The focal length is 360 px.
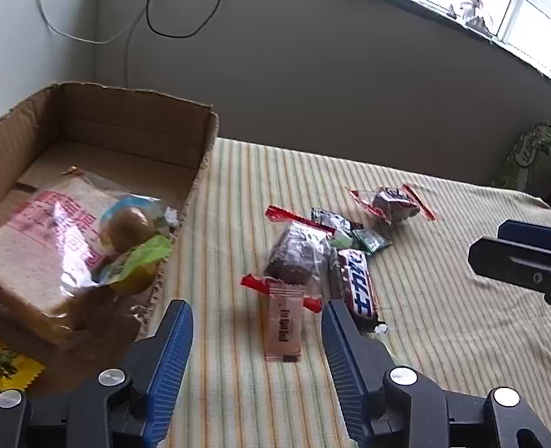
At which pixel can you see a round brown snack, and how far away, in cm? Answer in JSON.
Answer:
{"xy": [129, 227], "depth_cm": 18.3}

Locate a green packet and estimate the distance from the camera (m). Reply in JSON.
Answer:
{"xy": [532, 156], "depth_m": 0.802}

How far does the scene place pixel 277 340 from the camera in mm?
212

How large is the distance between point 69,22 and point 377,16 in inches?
22.85

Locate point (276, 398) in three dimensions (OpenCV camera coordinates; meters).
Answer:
(0.002, 0.100, 0.188)

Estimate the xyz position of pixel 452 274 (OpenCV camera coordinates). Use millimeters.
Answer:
(170, 49, 311)

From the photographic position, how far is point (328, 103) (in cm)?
74.4

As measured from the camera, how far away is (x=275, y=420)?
17.8 centimetres

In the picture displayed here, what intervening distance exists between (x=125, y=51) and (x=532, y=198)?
0.794m

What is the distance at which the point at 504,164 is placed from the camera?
2.951 feet

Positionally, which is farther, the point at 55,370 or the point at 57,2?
the point at 57,2

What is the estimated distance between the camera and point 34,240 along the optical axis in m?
0.173

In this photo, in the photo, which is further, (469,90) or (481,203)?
(469,90)

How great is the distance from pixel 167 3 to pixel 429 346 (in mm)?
681

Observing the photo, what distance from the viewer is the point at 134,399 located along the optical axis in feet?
0.231

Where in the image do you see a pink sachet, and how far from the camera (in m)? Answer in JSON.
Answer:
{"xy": [283, 330], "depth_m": 0.213}

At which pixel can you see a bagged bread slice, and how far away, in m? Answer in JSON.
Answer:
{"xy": [38, 249], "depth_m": 0.170}

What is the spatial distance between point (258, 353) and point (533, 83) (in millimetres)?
1000

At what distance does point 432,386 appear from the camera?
7.0cm

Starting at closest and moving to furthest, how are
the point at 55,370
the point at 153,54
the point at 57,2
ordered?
the point at 55,370 < the point at 57,2 < the point at 153,54

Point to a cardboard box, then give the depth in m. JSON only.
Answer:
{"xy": [125, 115], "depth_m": 0.291}

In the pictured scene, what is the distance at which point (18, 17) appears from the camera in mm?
295

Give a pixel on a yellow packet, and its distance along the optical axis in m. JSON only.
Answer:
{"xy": [3, 362], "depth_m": 0.138}
